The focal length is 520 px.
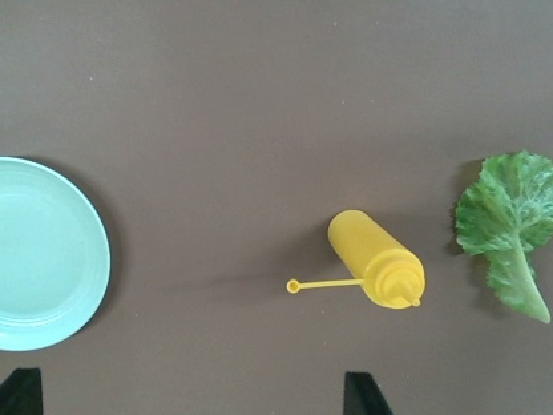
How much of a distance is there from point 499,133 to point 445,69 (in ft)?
0.281

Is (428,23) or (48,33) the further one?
(428,23)

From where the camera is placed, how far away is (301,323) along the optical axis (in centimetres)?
55.5

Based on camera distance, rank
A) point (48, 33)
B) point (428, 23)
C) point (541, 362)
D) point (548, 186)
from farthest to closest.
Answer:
point (541, 362), point (548, 186), point (428, 23), point (48, 33)

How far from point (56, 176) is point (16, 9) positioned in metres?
0.160

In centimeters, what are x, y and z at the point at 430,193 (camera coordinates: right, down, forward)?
(15.5, -1.5, 53.8)

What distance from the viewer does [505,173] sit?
20.95 inches

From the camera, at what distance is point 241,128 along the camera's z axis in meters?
0.502

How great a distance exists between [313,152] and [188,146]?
0.406ft

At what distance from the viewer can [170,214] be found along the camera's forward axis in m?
0.514

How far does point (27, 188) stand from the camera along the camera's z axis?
0.484 metres

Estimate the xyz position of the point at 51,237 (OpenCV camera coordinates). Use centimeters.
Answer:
(-22.7, 3.0, 50.0)

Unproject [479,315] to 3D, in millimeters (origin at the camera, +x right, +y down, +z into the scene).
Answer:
(217, 116, 575)

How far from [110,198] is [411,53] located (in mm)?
326

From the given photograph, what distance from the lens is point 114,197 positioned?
1.654 feet

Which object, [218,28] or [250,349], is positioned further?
[250,349]

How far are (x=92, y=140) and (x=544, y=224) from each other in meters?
0.460

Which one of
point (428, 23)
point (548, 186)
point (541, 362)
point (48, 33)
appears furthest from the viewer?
point (541, 362)

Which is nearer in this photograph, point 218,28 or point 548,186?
point 218,28

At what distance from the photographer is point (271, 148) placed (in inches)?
20.04

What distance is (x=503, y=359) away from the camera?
23.22 inches

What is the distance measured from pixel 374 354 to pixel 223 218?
0.223 m

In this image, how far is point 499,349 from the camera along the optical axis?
58.6cm
